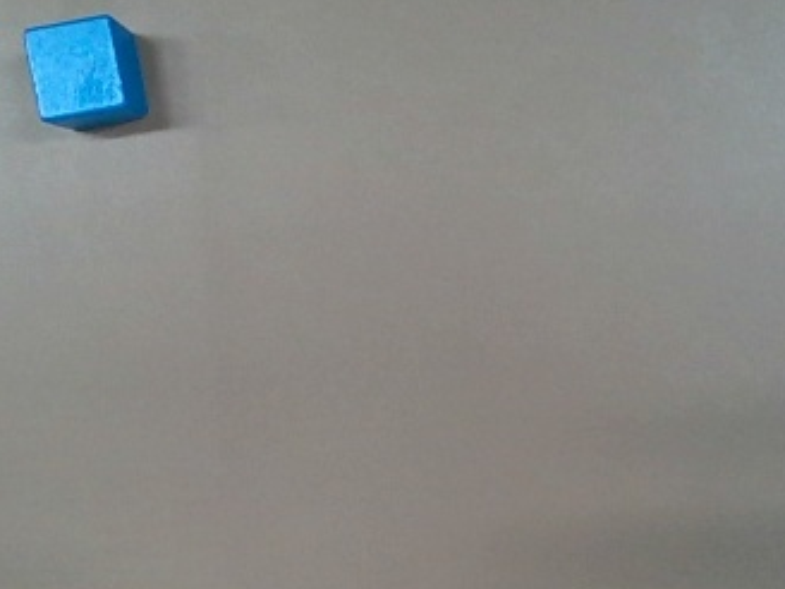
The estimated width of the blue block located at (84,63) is 6.0cm.
